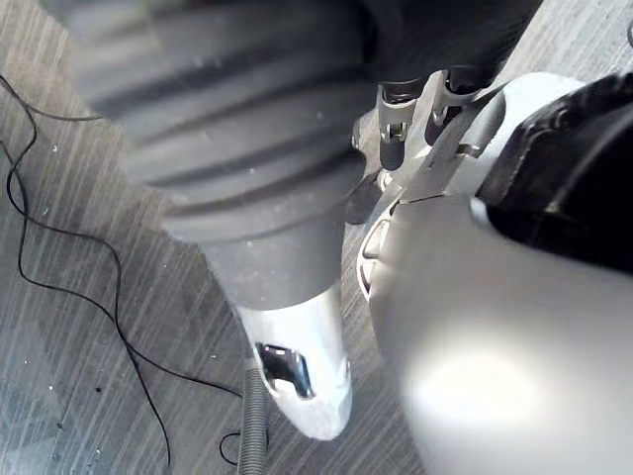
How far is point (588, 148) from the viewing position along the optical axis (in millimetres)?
66

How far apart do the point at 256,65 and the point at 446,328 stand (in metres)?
0.072

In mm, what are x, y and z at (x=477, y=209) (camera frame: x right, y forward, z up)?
(51, 91, 12)

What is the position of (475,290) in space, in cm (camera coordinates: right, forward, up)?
(4.0, 7.3, -1.0)

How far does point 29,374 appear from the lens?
824mm

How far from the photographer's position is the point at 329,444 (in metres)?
0.790

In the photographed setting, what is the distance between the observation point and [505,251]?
0.076m

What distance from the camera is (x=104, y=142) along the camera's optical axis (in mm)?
649

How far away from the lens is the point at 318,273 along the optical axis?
6.6 centimetres

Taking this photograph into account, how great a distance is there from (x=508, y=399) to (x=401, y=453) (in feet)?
2.921

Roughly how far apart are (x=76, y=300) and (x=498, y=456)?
3.071 feet

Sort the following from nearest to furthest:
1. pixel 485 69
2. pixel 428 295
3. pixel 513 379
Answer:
1. pixel 513 379
2. pixel 428 295
3. pixel 485 69

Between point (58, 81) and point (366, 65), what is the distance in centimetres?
84.3

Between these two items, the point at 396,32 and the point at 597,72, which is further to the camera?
the point at 597,72

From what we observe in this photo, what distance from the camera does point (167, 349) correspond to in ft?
2.506

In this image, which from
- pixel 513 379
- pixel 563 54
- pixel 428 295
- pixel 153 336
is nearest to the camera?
pixel 513 379

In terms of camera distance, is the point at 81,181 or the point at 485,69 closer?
the point at 485,69

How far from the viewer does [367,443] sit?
0.777 meters

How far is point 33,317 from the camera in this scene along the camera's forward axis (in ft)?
2.545

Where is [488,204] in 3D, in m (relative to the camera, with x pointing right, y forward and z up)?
(0.055, 0.091, 0.014)

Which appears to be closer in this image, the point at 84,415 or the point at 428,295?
the point at 428,295

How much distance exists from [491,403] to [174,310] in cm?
77.5

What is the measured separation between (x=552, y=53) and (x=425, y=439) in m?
0.746
